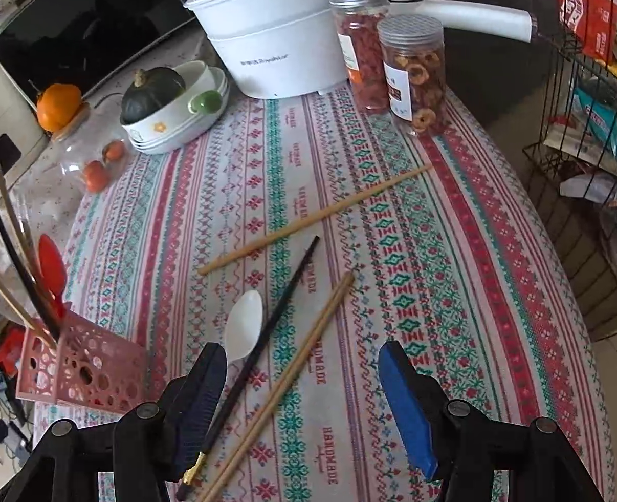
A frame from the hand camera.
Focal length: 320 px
**distance from camera to point <243, 487>?**
Approximately 17.6 cm.

**Give me the depth of point <337, 436>.**
Approximately 18.3 cm.

**Identify whichever of point <353, 364> and point <77, 306> lies farther from the camera.**
Point <77, 306>.

